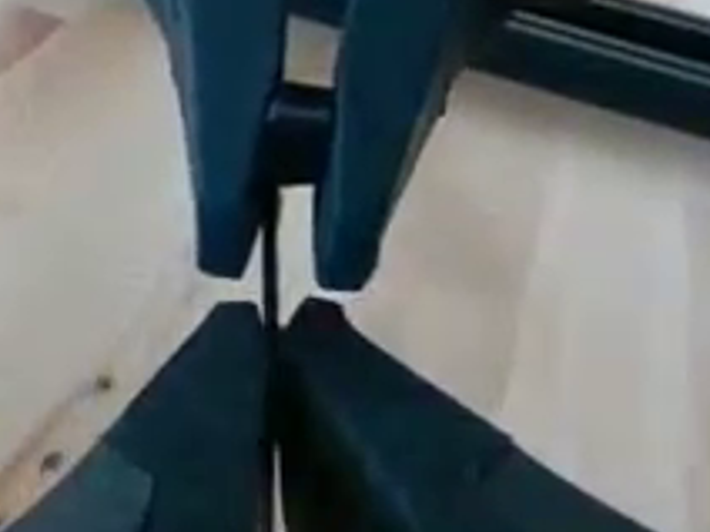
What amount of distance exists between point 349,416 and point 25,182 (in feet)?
0.79

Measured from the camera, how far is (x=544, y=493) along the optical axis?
72mm

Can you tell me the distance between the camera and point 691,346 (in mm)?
316

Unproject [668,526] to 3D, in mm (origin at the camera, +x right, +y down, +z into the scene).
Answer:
(66, 56, 258)

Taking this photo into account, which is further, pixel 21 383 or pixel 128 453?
pixel 21 383

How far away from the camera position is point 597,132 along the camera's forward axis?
0.41 meters

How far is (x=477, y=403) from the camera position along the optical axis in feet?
0.90

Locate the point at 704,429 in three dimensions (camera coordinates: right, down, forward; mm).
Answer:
(83, 39, 288)

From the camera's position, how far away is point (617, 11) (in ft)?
1.52

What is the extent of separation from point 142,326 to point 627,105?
9.30 inches

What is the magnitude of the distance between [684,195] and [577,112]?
0.182ft

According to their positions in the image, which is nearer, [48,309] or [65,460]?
[65,460]

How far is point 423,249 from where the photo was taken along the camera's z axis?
0.32 metres

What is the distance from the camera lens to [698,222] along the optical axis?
37.4 cm

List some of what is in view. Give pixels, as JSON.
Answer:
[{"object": "thin dark strip", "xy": [269, 279]}]

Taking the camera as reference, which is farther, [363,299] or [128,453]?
[363,299]

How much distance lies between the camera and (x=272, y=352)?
0.314 ft
